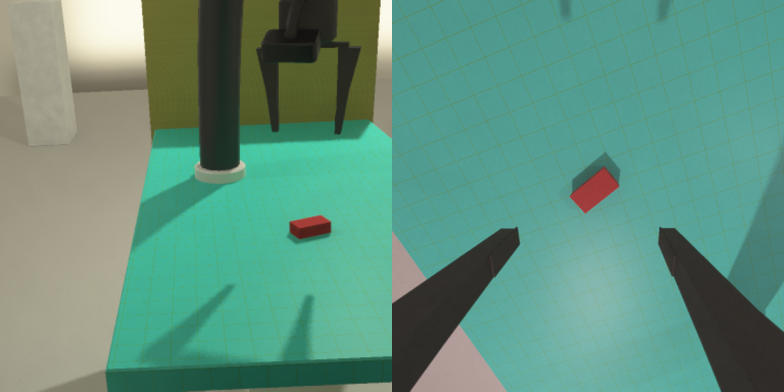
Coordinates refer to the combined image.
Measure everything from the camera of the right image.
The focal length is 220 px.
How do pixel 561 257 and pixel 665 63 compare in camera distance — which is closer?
pixel 665 63

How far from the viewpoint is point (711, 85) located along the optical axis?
208 millimetres

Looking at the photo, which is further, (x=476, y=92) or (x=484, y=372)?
(x=484, y=372)

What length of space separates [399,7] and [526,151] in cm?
16.7

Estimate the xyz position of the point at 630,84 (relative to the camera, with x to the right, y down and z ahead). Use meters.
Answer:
(0.044, -0.114, 0.217)

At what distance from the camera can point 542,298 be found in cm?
30.6

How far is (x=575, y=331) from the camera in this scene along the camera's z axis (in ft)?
1.042

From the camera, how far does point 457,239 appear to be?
290 millimetres

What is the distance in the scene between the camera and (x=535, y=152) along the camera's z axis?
24.8cm

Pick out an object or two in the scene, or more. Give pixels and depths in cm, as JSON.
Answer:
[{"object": "block", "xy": [594, 189], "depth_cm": 23.6}]

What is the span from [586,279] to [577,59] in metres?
0.258

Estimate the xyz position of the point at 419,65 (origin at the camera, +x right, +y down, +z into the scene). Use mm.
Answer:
(-164, -130, 235)

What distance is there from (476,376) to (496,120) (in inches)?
62.81

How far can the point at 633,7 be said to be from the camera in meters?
0.198

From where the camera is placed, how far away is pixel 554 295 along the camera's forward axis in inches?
11.90

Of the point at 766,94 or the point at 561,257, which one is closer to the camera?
the point at 766,94

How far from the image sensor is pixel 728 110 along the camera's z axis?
0.699 feet

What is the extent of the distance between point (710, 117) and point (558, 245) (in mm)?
230
